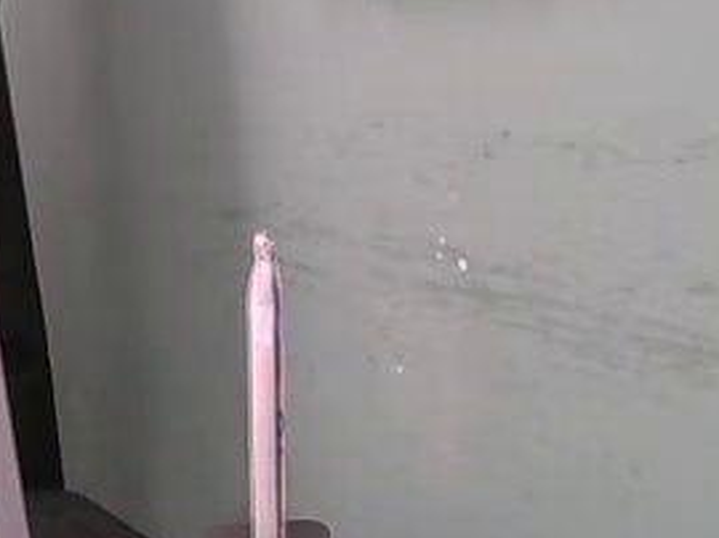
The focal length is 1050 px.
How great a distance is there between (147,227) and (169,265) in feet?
0.204

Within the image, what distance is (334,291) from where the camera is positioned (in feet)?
3.491

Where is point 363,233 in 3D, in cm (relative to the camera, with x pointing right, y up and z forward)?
(0.2, 3.5, 101.6)

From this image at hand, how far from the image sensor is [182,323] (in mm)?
1302

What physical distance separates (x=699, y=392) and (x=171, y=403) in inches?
29.54

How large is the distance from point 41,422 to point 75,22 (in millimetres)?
558

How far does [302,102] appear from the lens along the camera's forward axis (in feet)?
3.423

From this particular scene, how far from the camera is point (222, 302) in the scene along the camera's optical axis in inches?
48.16

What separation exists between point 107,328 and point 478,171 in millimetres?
741

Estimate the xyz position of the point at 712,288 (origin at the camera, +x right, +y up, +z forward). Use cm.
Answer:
(23.7, -1.2, 75.8)

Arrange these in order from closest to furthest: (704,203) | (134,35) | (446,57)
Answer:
(704,203) → (446,57) → (134,35)

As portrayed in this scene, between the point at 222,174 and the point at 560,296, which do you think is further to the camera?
the point at 222,174

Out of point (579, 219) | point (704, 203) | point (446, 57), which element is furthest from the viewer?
point (446, 57)

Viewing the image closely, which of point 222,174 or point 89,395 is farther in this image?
point 89,395

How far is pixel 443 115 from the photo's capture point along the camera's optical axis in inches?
35.79

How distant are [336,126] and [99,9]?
1.561 feet

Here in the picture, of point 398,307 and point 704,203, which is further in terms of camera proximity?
point 398,307

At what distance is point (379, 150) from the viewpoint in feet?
3.205

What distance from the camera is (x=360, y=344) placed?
3.439ft

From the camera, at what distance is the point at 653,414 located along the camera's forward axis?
2.669 feet

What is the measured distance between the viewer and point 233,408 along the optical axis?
49.29 inches

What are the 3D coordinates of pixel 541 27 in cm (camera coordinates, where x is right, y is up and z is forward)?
(13.8, 18.5, 81.7)

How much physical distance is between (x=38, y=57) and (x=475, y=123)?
83.1cm
